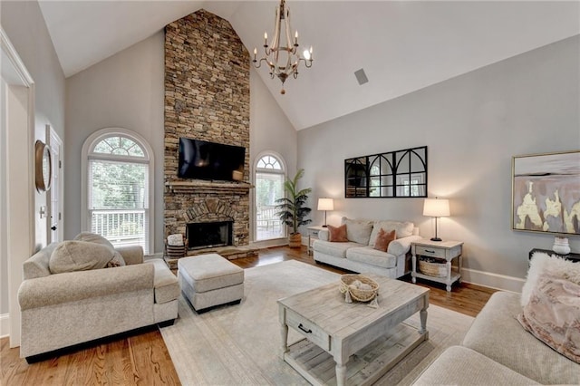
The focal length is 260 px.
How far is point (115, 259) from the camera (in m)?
2.586
